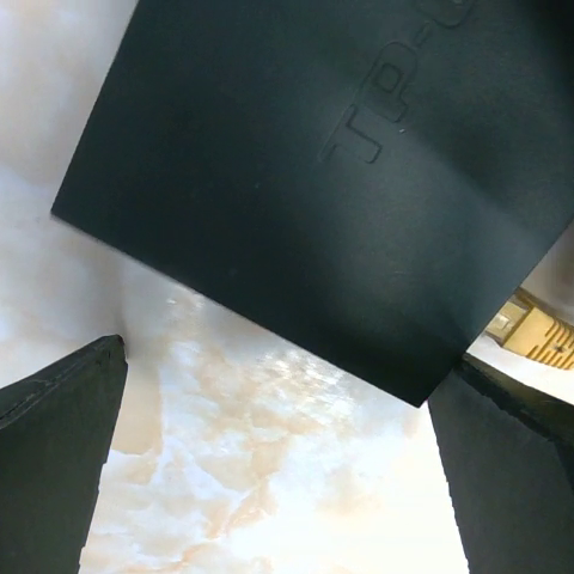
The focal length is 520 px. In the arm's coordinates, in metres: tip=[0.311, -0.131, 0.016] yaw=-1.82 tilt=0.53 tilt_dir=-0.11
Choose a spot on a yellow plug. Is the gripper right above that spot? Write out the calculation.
Yellow plug: at (530, 334)
Where the gripper would land: (270, 349)
Error right in the picture: about 0.072 m
Error up in the picture: about 0.010 m
Picture right, in the arm's axes = (cos(yaw), sin(yaw)) = (cos(-1.82), sin(-1.82)) = (-0.247, -0.969)
Picture up, in the arm's axes = (-sin(yaw), cos(yaw)) = (0.969, -0.247)
Move = error right * picture right + error up * picture up = 0.072 * (-0.247, -0.969) + 0.010 * (0.969, -0.247) = (-0.008, -0.072) m
Goal = tip + move = (0.311, -0.131) + (-0.008, -0.072) = (0.303, -0.203) m
Length of the move = sqrt((-0.008)^2 + (-0.072)^2) = 0.072 m
Lined up (within 0.02 m)? 0.072 >= 0.02, so no
